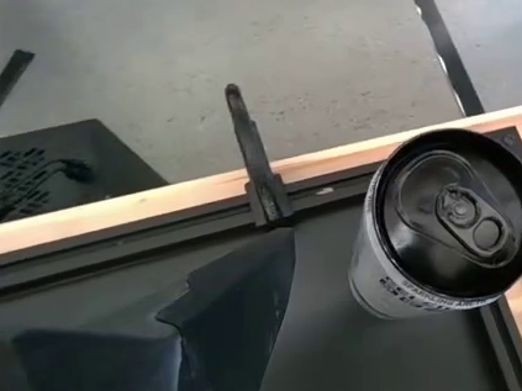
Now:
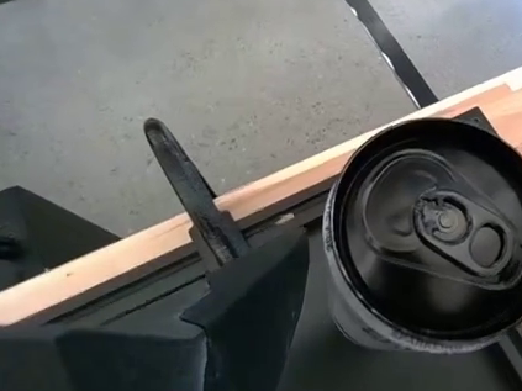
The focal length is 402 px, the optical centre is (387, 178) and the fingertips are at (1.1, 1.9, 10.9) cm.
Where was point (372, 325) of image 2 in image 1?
[390, 273]
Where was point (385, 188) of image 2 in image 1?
[419, 176]
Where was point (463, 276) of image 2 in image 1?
[464, 253]
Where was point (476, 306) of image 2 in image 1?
[469, 277]
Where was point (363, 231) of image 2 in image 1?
[396, 204]
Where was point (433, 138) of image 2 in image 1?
[464, 146]
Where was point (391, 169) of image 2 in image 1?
[426, 163]
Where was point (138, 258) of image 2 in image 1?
[201, 198]
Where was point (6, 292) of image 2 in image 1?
[81, 208]
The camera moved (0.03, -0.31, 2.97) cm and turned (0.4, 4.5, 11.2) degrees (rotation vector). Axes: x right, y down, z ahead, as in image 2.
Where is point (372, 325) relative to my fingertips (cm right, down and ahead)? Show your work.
In image 1: (390, 273)
Lens distortion: small
Without the rotation = (390, 273) rotated by (-0.4, -4.5, -11.2) degrees = (377, 277)
Shift in y = 277 - 325 = -48 px
Pixels from centre = 277 - 178 = 99 px
Depth = (focal length × move down - pixels from centre × move ahead) / shift = (402 × (-0.31) - 99 × 2.97) / (-48) = (-124.62 - 294.03) / (-48) = -418.65 / (-48) = 8.7 cm
Right of the camera = (x - centre x) × depth / focal length = (372 - 387) × 8.7 / 402 = -0.3 cm
Down from the camera = (y - centre y) × depth / focal length = (325 - 178) × 8.7 / 402 = 3.2 cm
From the fingertips = (right, down, depth) - fingertips = (-0.3, 3.2, 8.7) - (1.1, 1.9, 10.9) = (-1.4, 1.3, -2.2) cm
Between the fingers? maybe
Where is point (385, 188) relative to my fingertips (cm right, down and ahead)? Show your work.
In image 1: (419, 176)
Lens distortion: small
Without the rotation = (419, 176) rotated by (-0.4, -4.5, -11.2) degrees = (387, 176)
Shift in y = 176 - 188 = -12 px
Pixels from centre = 176 - 178 = -2 px
Depth = (focal length × move down - pixels from centre × move ahead) / shift = (402 × (-0.31) - (-2) × 2.97) / (-12) = (-124.62 - (-5.94)) / (-12) = -118.68 / (-12) = 9.9 cm
Right of the camera = (x - centre x) × depth / focal length = (385 - 387) × 9.9 / 402 = 0.0 cm
Down from the camera = (y - centre y) × depth / focal length = (188 - 178) × 9.9 / 402 = 0.2 cm
From the fingertips = (right, down, depth) - fingertips = (0.0, 0.2, 9.9) - (1.1, 1.9, 10.9) = (-1.1, -1.7, -1.0) cm
Between the fingers? no
